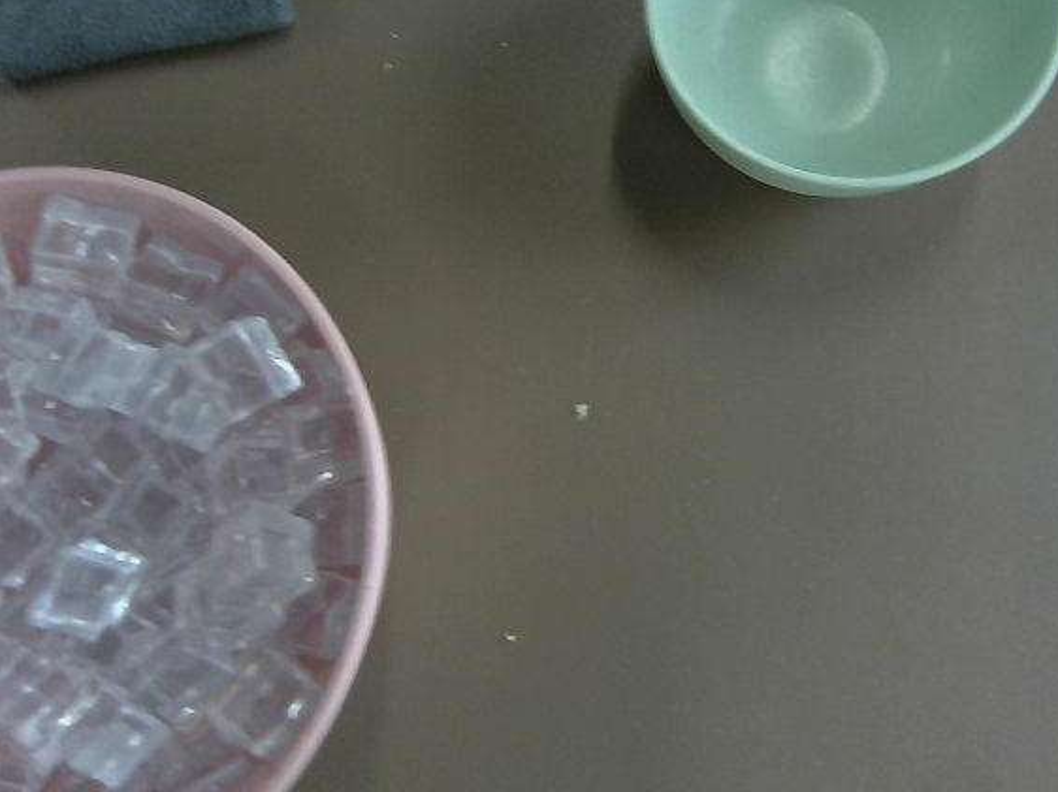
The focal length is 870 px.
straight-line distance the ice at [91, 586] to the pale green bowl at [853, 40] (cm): 32
